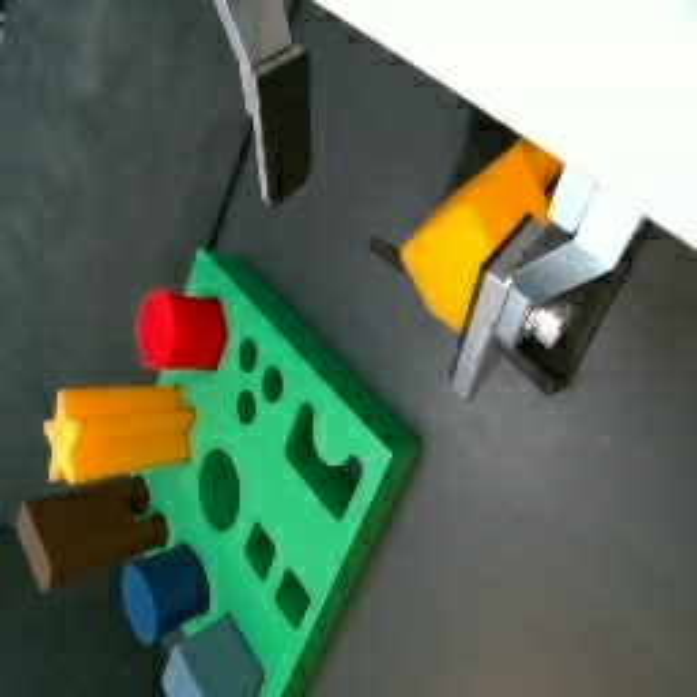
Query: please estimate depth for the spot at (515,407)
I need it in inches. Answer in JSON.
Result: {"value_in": 11}
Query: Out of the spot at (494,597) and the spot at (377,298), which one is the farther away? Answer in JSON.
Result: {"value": "spot at (377,298)"}
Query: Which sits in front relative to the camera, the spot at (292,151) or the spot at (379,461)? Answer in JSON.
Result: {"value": "spot at (292,151)"}
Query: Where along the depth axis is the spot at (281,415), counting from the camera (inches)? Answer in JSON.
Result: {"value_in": 13}
